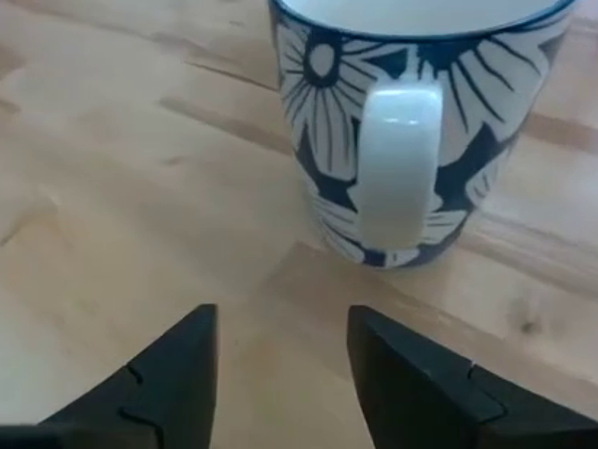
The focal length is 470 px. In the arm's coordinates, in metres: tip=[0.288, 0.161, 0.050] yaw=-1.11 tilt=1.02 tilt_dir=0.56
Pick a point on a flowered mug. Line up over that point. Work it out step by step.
Flowered mug: at (415, 61)
Spot straight below the gripper: (312, 409)
Error right in the image ~ 0.033 m
Error up in the image ~ 0.047 m
Image right, in the arm's axes = (cos(yaw), sin(yaw)) = (cos(-1.11), sin(-1.11)) = (0.445, -0.896)
Image up, in the arm's axes = (-sin(yaw), cos(yaw)) = (0.896, 0.445)
Move = error right * image right + error up * image up = 0.033 * (0.445, -0.896) + 0.047 * (0.896, 0.445) = (0.057, -0.009) m
New position = tip + move = (0.288, 0.161) + (0.057, -0.009) = (0.345, 0.152) m
Distance to move = sqrt(0.057**2 + (-0.009)**2) = 0.058 m
Lined up already (within 0.02 m)? 0.058 >= 0.02, so no
